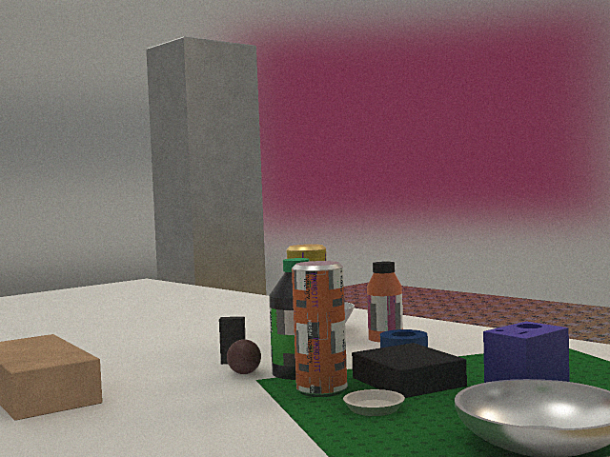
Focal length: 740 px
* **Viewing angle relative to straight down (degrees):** 86
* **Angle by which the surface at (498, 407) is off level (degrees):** 40
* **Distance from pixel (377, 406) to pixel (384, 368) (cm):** 5.8
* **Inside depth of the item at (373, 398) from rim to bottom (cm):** 0.8
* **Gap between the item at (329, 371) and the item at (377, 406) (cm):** 2.6
